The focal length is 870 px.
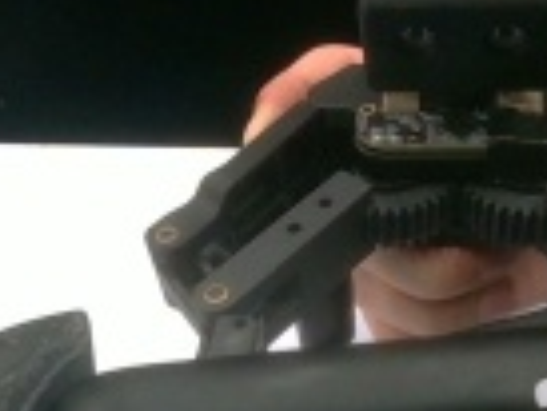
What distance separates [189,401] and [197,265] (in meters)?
0.111

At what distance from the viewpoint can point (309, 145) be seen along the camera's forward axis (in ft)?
0.686

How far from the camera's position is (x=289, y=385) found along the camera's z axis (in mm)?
81

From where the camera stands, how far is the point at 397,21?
0.587 feet

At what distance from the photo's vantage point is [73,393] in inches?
3.47

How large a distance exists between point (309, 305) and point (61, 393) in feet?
0.361

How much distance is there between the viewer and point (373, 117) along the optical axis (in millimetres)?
202

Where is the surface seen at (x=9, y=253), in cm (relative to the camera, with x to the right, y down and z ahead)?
(-11.5, 2.2, 39.5)

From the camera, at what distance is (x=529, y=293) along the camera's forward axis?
0.758ft

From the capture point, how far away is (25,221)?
0.422 meters

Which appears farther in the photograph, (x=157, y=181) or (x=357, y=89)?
(x=157, y=181)

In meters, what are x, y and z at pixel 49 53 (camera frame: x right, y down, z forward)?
(-0.210, -0.142, 0.874)

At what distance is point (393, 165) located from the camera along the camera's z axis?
19.9 cm

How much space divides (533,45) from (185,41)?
27.28 inches

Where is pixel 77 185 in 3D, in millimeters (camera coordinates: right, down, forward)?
(-98, -9, 454)

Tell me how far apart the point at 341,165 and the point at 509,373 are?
0.138 meters

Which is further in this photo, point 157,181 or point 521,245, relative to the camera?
point 157,181

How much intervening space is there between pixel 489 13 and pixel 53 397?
0.122m

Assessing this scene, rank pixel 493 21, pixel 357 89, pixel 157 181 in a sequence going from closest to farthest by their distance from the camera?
pixel 493 21 < pixel 357 89 < pixel 157 181

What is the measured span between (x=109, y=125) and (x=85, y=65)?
0.205 ft

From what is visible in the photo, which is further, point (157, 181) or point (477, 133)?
point (157, 181)

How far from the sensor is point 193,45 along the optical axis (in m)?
0.850

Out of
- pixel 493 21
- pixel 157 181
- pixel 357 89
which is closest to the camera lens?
pixel 493 21
